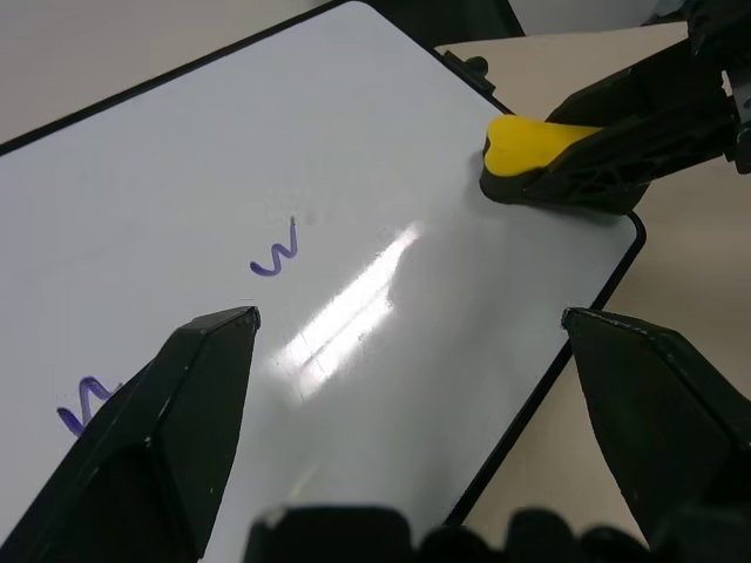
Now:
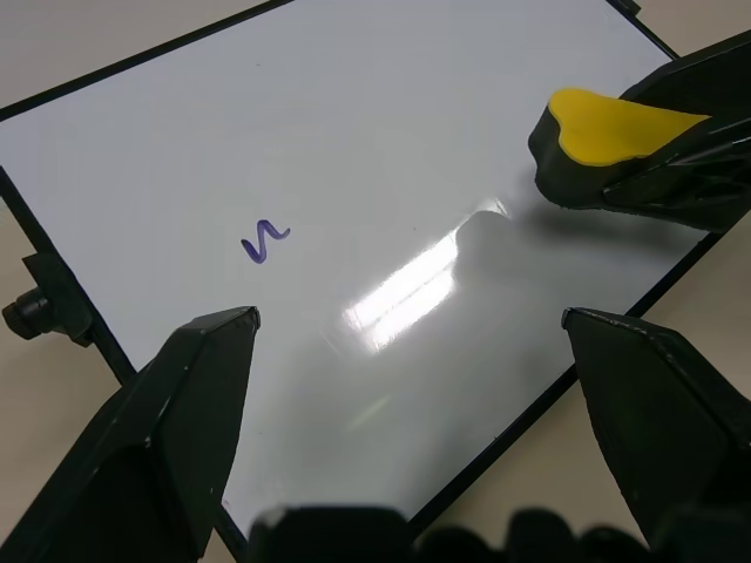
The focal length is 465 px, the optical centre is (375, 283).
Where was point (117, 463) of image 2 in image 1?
on the gripper
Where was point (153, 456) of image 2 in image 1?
on the gripper
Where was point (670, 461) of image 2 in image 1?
on the gripper
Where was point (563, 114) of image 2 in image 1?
moved
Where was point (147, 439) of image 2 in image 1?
on the gripper
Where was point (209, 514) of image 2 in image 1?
on the gripper
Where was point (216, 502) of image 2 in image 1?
on the gripper
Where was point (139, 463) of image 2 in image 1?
on the gripper
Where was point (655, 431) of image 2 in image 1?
on the gripper
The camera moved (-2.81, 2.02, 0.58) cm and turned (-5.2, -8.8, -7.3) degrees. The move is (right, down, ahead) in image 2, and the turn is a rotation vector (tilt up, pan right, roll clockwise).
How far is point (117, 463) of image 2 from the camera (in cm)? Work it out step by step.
In image 1: it moves with the camera, so can't triangulate
Estimated depth: about 5.8 cm
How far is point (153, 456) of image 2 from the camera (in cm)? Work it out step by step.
In image 1: it moves with the camera, so can't triangulate
Estimated depth: about 6.0 cm
